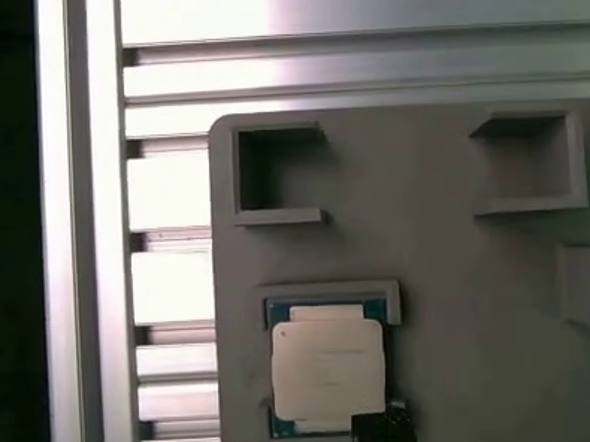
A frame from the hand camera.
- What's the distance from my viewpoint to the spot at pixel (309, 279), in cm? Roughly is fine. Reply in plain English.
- The estimated depth of the spot at pixel (309, 279) from the camera is 25cm.
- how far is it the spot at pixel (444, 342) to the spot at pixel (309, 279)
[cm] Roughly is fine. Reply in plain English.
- The spot at pixel (444, 342) and the spot at pixel (309, 279) are 6cm apart.
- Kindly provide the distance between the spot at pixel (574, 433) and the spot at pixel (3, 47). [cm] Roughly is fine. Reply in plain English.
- The distance from the spot at pixel (574, 433) to the spot at pixel (3, 47) is 119cm.
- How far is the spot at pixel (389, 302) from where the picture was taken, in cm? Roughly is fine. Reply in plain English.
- The photo places the spot at pixel (389, 302) at a depth of 23cm.
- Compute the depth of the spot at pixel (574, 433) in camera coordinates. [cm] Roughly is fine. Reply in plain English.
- The spot at pixel (574, 433) appears at a camera distance of 24cm.
